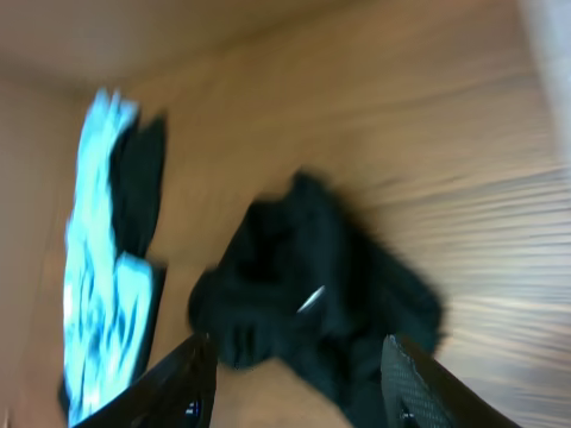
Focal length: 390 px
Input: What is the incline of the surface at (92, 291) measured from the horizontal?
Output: 8°
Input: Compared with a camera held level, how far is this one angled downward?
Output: 52°
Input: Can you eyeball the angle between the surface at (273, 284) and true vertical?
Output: 70°
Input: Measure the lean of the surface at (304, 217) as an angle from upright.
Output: 72°
